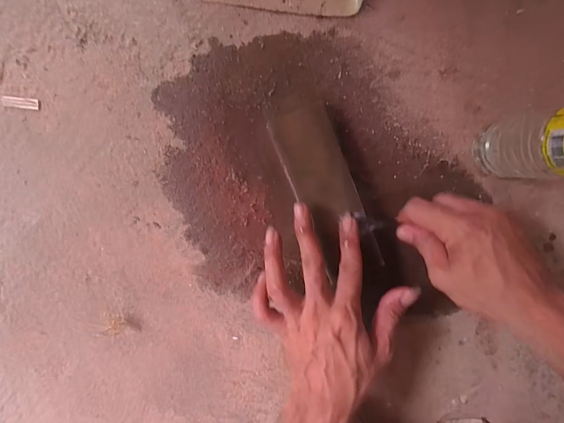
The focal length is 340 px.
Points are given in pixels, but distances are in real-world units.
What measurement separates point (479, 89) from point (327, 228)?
0.214 metres

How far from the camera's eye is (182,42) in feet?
1.171

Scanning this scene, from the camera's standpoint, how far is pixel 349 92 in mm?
359

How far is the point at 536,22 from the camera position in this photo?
0.344m

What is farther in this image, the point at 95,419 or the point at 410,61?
the point at 95,419

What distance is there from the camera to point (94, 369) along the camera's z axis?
0.412 m

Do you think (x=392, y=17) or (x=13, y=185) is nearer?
(x=392, y=17)

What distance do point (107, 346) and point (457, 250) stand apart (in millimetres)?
392

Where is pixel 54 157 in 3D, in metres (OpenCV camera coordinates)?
(-0.251, -0.059, 0.380)

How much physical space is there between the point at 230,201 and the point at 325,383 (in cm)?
20.5

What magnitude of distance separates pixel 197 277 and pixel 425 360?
0.284 m

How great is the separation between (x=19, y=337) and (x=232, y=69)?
15.52 inches

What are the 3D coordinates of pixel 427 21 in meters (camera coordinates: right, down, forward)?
(0.146, -0.191, 0.346)

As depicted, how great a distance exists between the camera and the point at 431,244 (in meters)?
0.320

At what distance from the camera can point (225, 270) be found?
1.290 feet

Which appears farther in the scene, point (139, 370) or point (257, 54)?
point (139, 370)

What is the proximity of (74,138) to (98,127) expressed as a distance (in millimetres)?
31

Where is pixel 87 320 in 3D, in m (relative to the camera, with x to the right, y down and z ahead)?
(-0.225, 0.126, 0.399)

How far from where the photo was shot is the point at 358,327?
0.306 metres

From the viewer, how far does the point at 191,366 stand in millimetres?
412

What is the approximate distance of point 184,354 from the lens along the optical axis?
410mm
